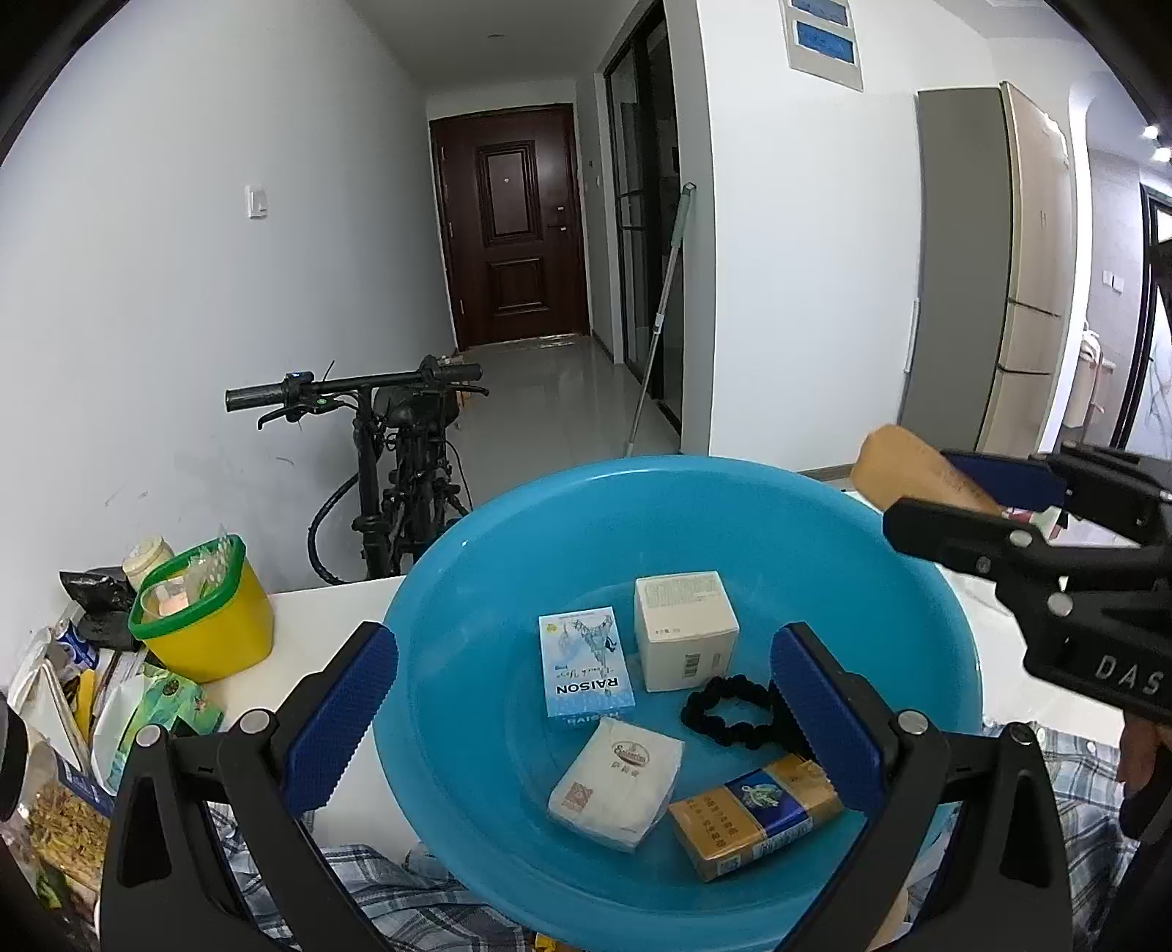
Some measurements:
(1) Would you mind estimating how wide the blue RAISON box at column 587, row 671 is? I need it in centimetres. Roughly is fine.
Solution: It measures about 6 cm.
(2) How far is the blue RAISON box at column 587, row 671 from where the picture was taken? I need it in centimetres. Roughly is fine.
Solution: About 28 cm.
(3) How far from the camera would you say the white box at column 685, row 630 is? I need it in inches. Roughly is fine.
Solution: I'd say 10 in.
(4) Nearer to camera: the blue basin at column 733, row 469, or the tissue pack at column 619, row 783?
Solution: The tissue pack is in front.
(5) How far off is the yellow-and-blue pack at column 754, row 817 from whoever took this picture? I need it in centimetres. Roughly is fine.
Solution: Its depth is about 17 cm.
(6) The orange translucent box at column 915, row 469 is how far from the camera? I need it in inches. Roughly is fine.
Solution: The camera is 5 in from the orange translucent box at column 915, row 469.
